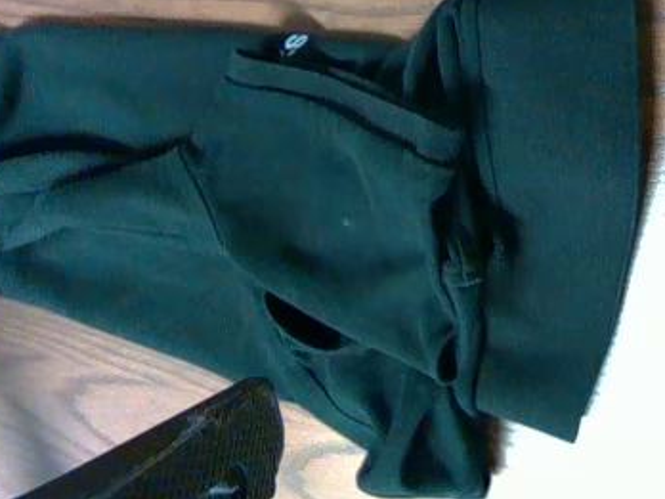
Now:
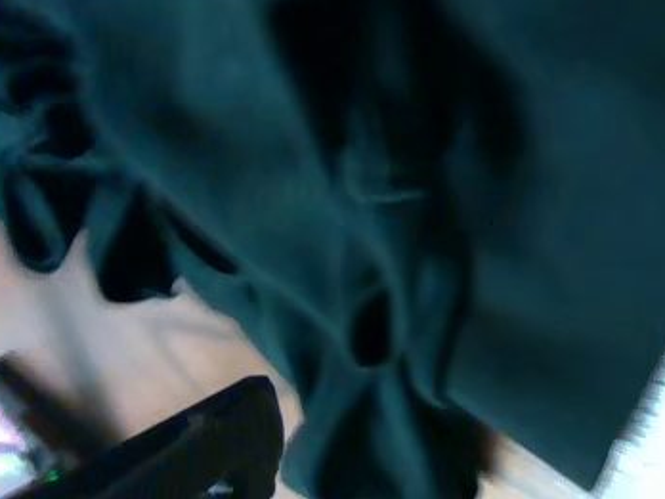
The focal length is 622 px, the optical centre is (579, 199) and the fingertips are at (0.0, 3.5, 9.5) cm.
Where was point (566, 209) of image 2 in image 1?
[546, 281]
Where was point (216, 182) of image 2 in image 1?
[336, 293]
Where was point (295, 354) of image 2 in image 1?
[369, 398]
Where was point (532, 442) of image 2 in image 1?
[532, 420]
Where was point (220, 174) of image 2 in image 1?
[339, 288]
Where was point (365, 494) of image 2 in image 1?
[428, 480]
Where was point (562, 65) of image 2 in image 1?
[542, 212]
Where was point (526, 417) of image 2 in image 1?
[527, 404]
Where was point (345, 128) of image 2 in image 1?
[447, 250]
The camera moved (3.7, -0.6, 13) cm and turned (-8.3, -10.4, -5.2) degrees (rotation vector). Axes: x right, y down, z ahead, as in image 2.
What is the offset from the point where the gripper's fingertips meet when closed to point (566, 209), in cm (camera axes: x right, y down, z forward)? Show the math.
In image 1: (546, 281)
Lens distortion: small
Corrected for the turn = (546, 281) rotated by (8.3, 10.4, 5.2) degrees = (656, 192)
Parallax in x = 656 - 566 = 90 px
Pixels from centre = 656 - 579 = 77 px
Depth = (focal length * move right - pixels from centre * move ahead) / parallax = (622 * 3.7 - 77 * 13) / 90 = (2301.4 - 1001) / 90 = 1300.4 / 90 = 14.4 cm
Right of the camera = (x - centre x) * depth / focal length = (566 - 579) * 14.4 / 622 = -0.3 cm
Down from the camera = (y - centre y) * depth / focal length = (209 - 199) * 14.4 / 622 = 0.2 cm
From the fingertips = (right, down, depth) - fingertips = (-0.3, 0.2, 14.4) - (0.0, 3.5, 9.5) = (-0.3, -3.3, 4.9) cm
Between the fingers? no
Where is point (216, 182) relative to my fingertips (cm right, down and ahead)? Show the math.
In image 1: (336, 293)
Lens distortion: small
Corrected for the turn = (336, 293) rotated by (8.3, 10.4, 5.2) degrees = (457, 184)
Parallax in x = 457 - 216 = 241 px
Pixels from centre = 457 - 579 = -122 px
Depth = (focal length * move right - pixels from centre * move ahead) / parallax = (622 * 3.7 - (-122) * 13) / 241 = (2301.4 - (-1586)) / 241 = 3887.4 / 241 = 16.1 cm
Right of the camera = (x - centre x) * depth / focal length = (216 - 579) * 16.1 / 622 = -9.4 cm
Down from the camera = (y - centre y) * depth / focal length = (182 - 199) * 16.1 / 622 = -0.4 cm
From the fingertips = (right, down, depth) - fingertips = (-9.4, -0.4, 16.1) - (0.0, 3.5, 9.5) = (-9.4, -3.9, 6.6) cm
Between the fingers? no
